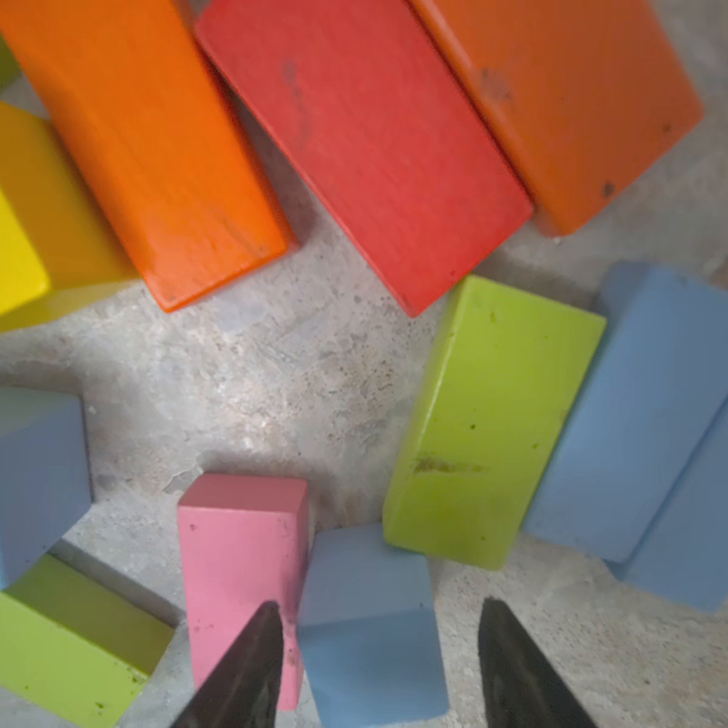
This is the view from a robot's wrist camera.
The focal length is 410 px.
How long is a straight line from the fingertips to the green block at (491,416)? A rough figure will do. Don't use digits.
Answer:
Five centimetres
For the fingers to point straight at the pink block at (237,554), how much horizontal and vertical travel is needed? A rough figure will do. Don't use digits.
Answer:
Four centimetres to the left, one centimetre up
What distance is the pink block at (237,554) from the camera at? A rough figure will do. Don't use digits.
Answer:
Ten centimetres
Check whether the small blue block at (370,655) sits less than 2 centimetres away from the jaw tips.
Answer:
Yes
